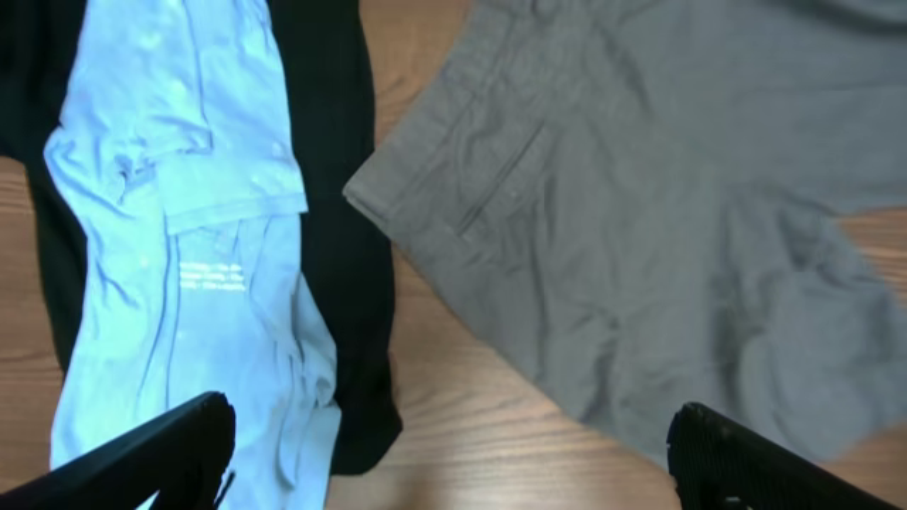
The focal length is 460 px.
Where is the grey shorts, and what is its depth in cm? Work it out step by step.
Pixel: (610, 182)
Edge pixels: (384, 231), (839, 231)
Span in pixels = 839 - 384 = 455 px
Actual span ≈ 41.5 cm
Depth = focal length · actual span / span in pixels = 460 · 41.5 / 455 = 42.0 cm
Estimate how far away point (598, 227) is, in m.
0.419
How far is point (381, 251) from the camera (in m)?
0.416
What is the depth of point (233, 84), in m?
0.388
